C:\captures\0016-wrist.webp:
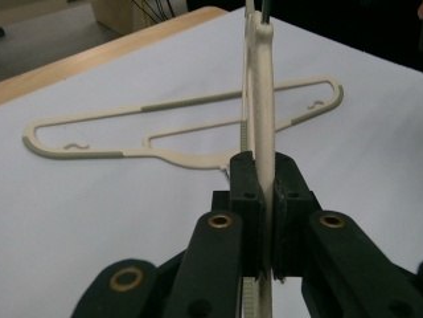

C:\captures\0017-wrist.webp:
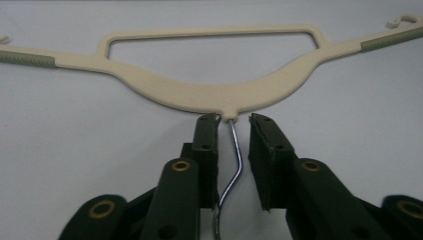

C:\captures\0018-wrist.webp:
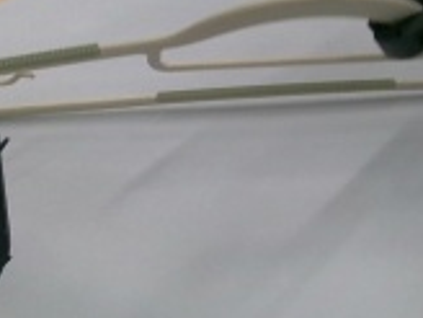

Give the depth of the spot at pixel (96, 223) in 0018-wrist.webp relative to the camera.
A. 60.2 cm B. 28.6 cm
B. 28.6 cm
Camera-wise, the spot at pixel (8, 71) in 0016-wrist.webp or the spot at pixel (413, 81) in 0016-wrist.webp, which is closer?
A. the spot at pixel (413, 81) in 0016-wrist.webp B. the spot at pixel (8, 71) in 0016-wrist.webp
A. the spot at pixel (413, 81) in 0016-wrist.webp
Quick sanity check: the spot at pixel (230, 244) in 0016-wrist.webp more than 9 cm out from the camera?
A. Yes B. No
B. No
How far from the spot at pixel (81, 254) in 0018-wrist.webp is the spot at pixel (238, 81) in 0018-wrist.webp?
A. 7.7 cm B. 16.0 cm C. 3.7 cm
B. 16.0 cm
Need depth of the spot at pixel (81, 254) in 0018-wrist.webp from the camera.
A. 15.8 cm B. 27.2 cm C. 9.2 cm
B. 27.2 cm
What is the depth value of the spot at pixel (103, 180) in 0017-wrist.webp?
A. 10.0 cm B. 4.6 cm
A. 10.0 cm
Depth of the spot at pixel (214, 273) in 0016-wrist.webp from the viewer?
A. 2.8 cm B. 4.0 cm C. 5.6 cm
C. 5.6 cm
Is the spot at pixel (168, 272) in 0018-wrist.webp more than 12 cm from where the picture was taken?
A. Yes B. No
A. Yes
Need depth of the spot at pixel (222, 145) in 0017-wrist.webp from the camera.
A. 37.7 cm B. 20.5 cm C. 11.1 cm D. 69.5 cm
C. 11.1 cm
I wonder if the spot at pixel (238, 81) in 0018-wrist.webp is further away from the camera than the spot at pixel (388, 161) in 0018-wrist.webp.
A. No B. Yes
B. Yes
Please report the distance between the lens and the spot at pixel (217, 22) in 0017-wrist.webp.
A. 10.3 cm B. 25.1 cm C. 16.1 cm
C. 16.1 cm
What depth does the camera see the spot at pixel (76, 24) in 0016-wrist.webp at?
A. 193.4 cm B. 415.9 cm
A. 193.4 cm
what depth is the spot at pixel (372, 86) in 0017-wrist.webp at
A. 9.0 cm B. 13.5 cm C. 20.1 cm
B. 13.5 cm
